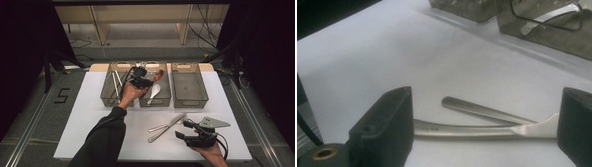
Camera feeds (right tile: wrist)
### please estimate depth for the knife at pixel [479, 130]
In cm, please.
Approximately 21.2 centimeters

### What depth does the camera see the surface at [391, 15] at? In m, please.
Approximately 0.477 meters

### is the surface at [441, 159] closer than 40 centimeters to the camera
Yes

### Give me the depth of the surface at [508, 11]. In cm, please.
Approximately 28.6 centimeters

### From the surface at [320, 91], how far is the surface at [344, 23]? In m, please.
Approximately 0.216 meters

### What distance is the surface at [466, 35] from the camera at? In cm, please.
Approximately 34.4 centimeters

